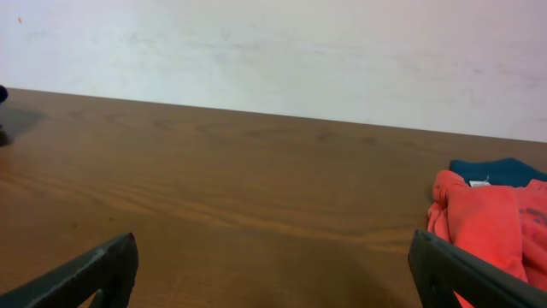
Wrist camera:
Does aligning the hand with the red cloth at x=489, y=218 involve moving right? Yes.
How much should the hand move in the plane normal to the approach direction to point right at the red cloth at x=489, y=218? It's 21.9cm to the right and 10.4cm down.
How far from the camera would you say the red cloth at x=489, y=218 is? It's roughly 27.7cm from the lens.
